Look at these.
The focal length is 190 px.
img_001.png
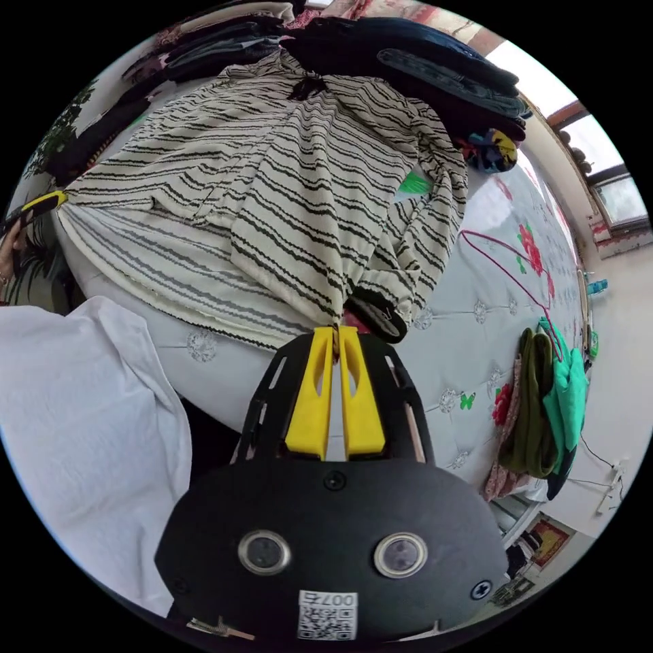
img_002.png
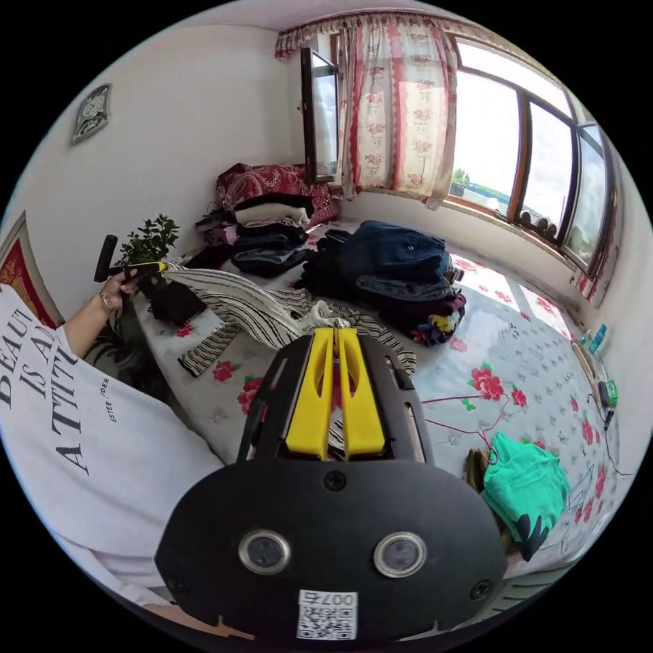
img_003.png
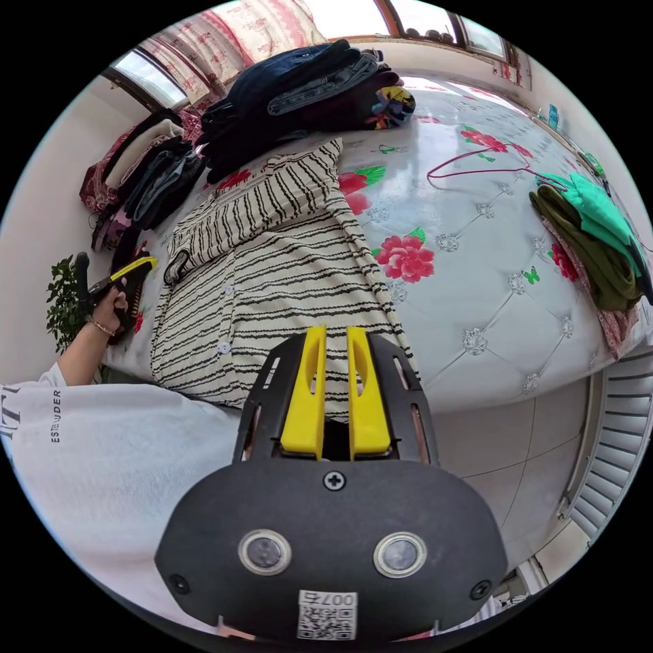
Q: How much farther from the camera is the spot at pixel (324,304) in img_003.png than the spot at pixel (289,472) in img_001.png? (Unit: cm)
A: 20.8 cm.
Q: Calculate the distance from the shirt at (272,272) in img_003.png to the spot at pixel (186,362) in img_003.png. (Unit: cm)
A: 24.5 cm.
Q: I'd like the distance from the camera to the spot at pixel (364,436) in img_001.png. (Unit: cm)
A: 6.0 cm.
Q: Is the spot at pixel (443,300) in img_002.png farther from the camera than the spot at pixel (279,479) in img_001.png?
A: Yes.
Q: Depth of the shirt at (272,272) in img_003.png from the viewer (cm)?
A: 29.7 cm.
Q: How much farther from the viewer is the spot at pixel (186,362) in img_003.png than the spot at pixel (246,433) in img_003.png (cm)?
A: 25.1 cm.
